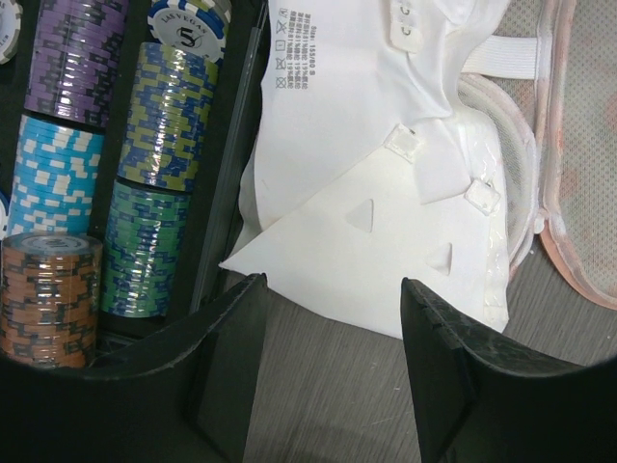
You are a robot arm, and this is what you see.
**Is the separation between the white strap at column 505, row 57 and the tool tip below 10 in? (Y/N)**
Y

